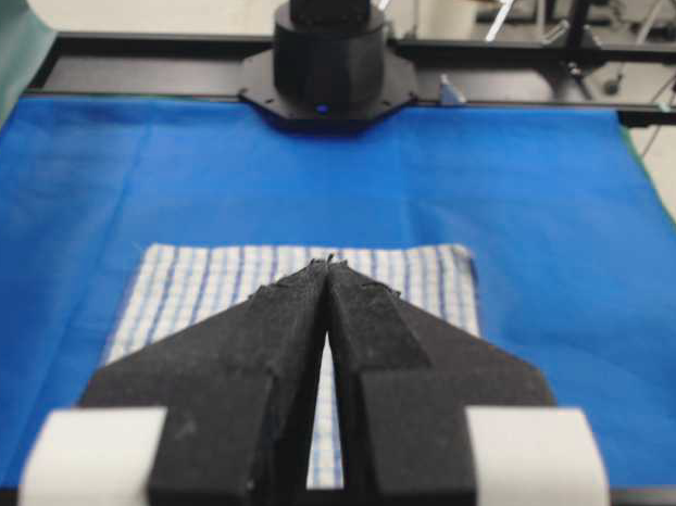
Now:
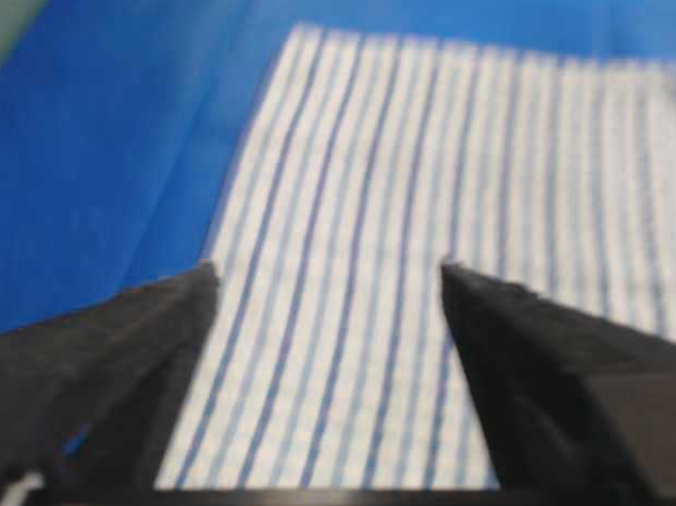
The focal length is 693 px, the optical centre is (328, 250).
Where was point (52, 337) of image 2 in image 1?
on the gripper
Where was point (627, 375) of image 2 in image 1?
on the gripper
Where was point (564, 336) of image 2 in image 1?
on the gripper
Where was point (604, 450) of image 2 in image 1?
on the gripper
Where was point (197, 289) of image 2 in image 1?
on the gripper
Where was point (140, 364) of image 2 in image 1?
on the gripper
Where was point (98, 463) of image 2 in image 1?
on the gripper
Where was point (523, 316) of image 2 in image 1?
on the gripper
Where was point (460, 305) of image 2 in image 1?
on the gripper
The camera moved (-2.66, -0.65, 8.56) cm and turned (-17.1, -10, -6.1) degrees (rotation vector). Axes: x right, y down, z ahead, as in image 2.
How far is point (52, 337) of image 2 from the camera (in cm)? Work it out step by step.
Match in image 1: it moves with the camera, so can't triangulate
Estimated depth ~ 10.8 cm
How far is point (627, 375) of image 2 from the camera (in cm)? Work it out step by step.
Match in image 1: it moves with the camera, so can't triangulate
Estimated depth ~ 9.2 cm
